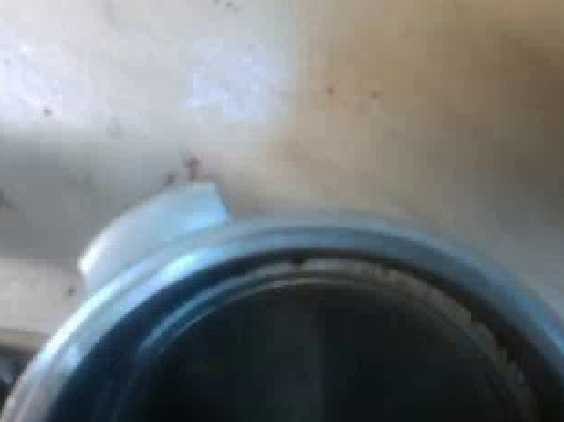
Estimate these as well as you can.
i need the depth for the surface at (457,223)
0.18 metres.
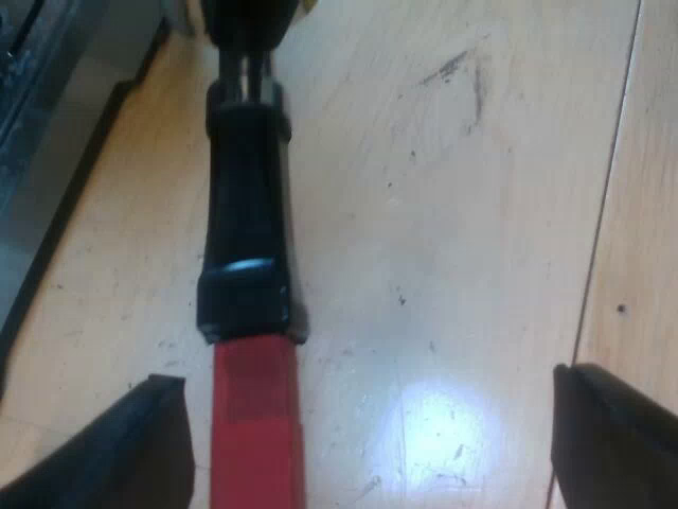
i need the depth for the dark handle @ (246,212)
0.17 metres.
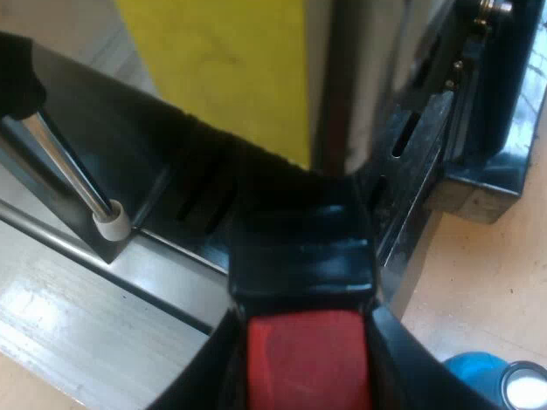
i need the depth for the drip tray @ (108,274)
0.26 metres.
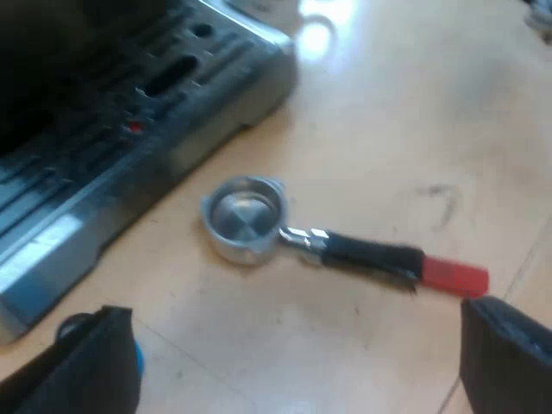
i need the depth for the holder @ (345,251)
0.38 metres.
